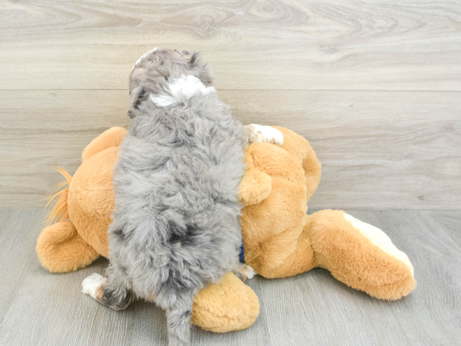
- the plush lion toy maximum length: 0.43 m.
- the plush lion toy width, estimated: 0.23 m.
- the puppy at (175, 192) depth value: 0.50 m.
- d(the puppy at (175, 192), the plush lion toy at (261, 230)): 0.13 m.
